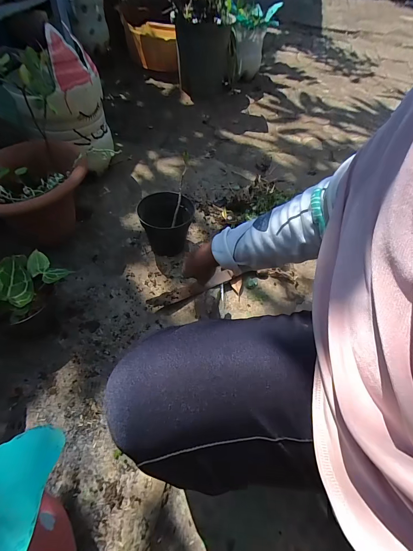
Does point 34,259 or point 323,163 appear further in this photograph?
point 323,163

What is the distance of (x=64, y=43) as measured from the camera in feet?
2.157

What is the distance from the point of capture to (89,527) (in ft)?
1.413

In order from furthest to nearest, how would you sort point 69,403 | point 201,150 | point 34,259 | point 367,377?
point 201,150
point 34,259
point 69,403
point 367,377

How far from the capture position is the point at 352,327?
201mm

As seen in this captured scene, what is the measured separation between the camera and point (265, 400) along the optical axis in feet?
0.810

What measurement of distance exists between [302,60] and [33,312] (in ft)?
8.397

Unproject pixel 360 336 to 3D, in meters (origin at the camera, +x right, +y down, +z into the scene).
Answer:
(0.107, 0.042, 0.194)

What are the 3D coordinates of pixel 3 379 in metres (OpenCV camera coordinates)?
(-0.384, 0.198, 0.530)

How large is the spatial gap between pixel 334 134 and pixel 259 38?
706mm

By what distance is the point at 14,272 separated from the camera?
54.8 centimetres

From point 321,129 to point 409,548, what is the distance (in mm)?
1582

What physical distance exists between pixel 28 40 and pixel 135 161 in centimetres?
59.5

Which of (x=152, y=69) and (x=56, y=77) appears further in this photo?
(x=152, y=69)

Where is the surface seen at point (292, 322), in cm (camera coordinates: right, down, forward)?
(10.6, 5.8, 34.6)

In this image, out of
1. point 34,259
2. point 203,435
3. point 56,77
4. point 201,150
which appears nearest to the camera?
point 203,435

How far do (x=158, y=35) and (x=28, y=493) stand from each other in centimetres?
192.9

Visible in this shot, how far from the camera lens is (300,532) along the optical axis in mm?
468

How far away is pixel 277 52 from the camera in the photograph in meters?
2.139

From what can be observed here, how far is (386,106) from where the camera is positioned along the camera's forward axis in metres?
1.644

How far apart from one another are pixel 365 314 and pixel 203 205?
772 mm

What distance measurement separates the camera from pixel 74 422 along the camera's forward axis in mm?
508

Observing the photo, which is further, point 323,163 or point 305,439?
point 323,163
